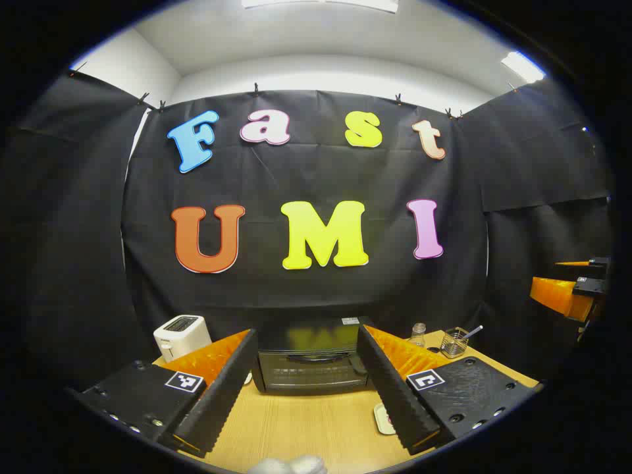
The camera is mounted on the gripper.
The white plastic toaster at pixel (182,334) closer than the glossy black electric oven at pixel (311,362)?

No.

Which lies at the greater depth: pixel (183,347) or pixel (330,81)?

Pixel (330,81).

Find the distance between pixel (291,249) and the camera.

Approximately 79.7 centimetres.

